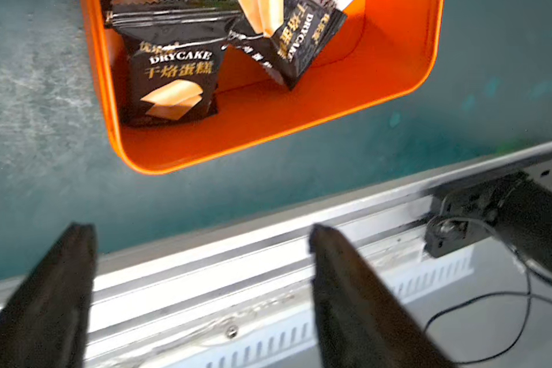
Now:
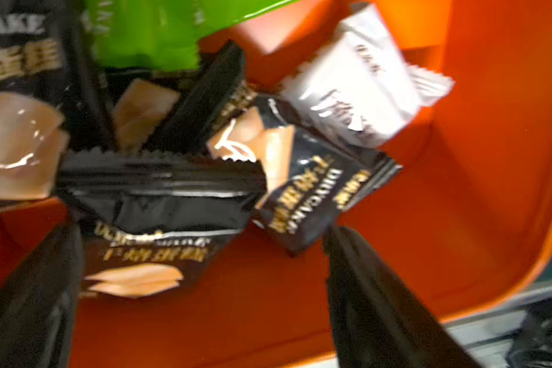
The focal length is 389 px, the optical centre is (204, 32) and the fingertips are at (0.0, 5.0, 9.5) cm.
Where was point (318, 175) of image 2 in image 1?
[301, 18]
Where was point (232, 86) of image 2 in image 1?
out of view
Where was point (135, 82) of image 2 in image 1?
out of view
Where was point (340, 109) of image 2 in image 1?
out of view
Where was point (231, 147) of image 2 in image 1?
out of view
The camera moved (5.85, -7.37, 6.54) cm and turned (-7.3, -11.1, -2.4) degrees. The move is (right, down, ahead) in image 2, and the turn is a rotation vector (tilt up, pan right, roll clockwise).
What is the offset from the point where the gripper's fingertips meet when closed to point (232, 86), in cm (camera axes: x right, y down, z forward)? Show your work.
Same point in image 1: out of view, so can't triangulate
Estimated depth ≈ 11.9 cm
Right of the camera = (x − centre x) × depth ÷ focal length = (232 − 204) × 11.9 ÷ 389 = 0.9 cm
Down from the camera = (y − centre y) × depth ÷ focal length = (86 − 32) × 11.9 ÷ 389 = 1.7 cm
From the fingertips = (right, down, depth) − fingertips = (0.9, 1.7, 11.9) − (0.0, 5.0, 9.5) = (0.9, -3.3, 2.4) cm
Between the fingers? no
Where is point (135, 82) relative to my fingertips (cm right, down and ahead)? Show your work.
Same point in image 1: out of view, so can't triangulate
Estimated depth ≈ 11.6 cm
Right of the camera = (x − centre x) × depth ÷ focal length = (135 − 204) × 11.6 ÷ 389 = -2.1 cm
Down from the camera = (y − centre y) × depth ÷ focal length = (82 − 32) × 11.6 ÷ 389 = 1.5 cm
From the fingertips = (right, down, depth) − fingertips = (-2.1, 1.5, 11.6) − (0.0, 5.0, 9.5) = (-2.1, -3.5, 2.1) cm
Between the fingers? no
